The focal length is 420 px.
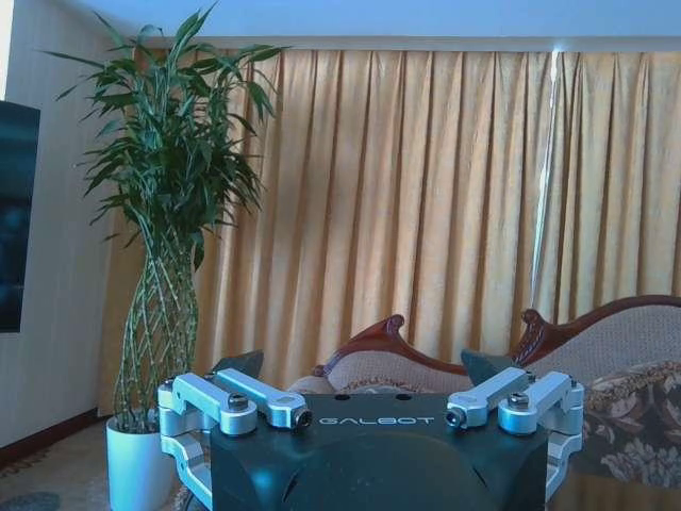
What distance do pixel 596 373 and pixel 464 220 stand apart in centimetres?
101.5

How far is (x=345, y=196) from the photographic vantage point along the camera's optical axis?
242.8 cm

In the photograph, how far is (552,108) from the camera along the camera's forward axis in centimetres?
226.0

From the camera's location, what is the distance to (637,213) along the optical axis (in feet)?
7.25

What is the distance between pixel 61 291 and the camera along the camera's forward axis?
2.27 metres

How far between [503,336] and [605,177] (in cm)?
102.5

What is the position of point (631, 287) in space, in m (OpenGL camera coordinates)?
(1.521, -0.142, -2.185)

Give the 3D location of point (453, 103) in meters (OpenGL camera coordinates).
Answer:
(0.624, 0.881, -2.338)

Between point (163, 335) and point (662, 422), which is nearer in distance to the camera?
point (662, 422)

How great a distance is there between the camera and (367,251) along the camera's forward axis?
240.1 cm

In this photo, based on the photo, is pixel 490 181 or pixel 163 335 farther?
pixel 490 181

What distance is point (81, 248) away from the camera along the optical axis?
238.3cm

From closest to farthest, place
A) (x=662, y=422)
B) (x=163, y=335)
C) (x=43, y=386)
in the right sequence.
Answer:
(x=662, y=422)
(x=163, y=335)
(x=43, y=386)

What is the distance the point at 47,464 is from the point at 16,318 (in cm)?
82.6

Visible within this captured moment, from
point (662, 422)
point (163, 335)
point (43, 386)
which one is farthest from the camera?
point (43, 386)

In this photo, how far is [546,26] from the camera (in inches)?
77.64

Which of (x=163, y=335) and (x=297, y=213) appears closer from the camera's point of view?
(x=163, y=335)

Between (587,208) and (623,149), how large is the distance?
0.36 meters

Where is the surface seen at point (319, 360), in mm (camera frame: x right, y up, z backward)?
(-131, -574, -2419)

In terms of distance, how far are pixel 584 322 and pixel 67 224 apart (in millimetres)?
2605

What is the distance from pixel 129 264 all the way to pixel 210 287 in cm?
54.6

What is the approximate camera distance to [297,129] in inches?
97.62

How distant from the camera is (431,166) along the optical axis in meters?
2.36
